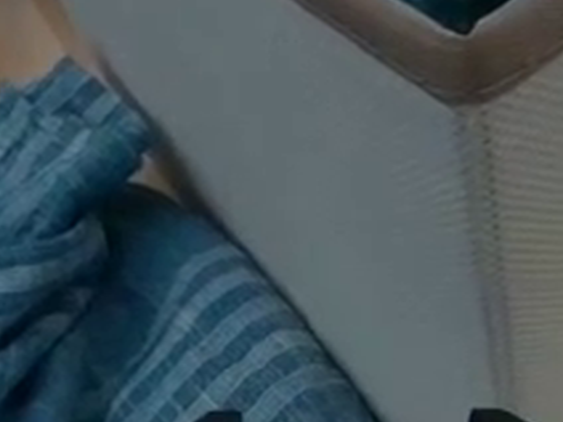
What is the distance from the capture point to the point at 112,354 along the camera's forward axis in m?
0.303

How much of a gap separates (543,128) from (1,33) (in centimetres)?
50.6

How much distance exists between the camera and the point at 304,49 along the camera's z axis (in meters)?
0.137

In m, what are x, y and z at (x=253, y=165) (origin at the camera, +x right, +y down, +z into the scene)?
(-0.007, -0.011, 0.215)

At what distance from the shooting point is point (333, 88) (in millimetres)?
137

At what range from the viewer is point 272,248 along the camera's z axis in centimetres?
25.6

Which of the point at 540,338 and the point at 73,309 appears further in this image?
the point at 73,309

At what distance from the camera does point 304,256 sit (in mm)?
224

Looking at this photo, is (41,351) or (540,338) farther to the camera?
(41,351)

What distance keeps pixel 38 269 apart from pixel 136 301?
41 mm

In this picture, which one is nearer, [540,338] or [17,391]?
[540,338]

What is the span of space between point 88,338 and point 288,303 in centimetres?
7.6

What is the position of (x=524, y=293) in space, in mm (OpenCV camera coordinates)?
(37, 13, 133)

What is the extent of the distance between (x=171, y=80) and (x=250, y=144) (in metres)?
0.049

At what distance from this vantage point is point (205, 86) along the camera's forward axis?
8.23 inches

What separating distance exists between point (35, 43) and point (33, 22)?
0.086 ft

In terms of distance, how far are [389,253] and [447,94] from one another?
57 mm

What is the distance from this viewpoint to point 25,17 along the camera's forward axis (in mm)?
568

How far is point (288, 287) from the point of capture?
0.270 metres

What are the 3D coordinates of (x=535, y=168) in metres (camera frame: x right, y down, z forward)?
(0.034, -0.006, 0.117)

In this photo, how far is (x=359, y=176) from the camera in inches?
5.88
